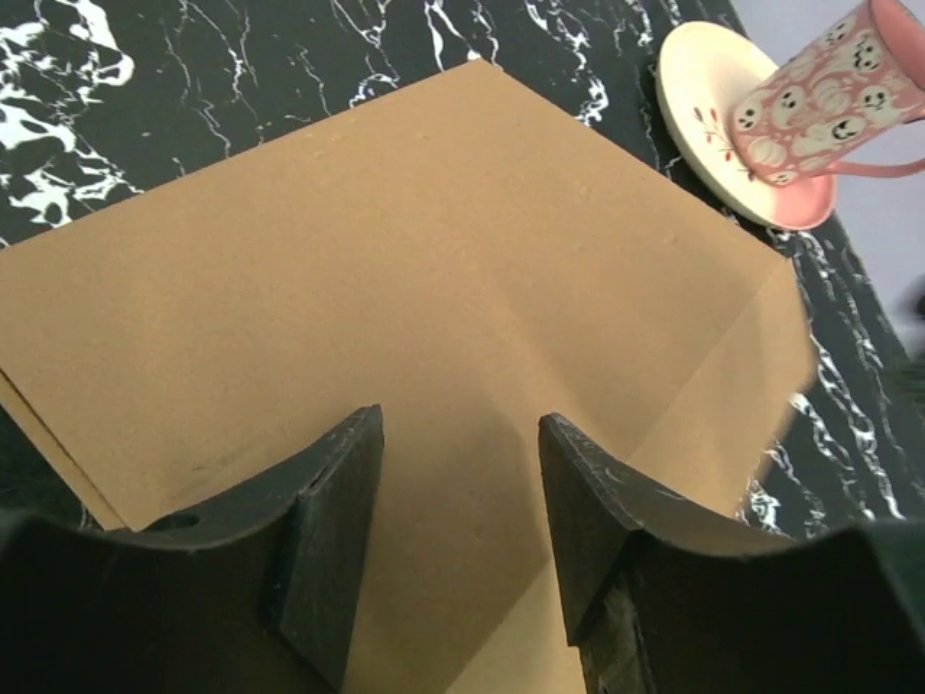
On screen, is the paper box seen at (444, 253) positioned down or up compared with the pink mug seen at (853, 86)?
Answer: Down.
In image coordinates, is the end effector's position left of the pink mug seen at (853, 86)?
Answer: Yes.
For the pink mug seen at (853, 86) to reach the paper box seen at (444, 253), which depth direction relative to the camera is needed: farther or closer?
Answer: Closer.
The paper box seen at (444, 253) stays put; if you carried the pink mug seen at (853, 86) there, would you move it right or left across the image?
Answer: Left.
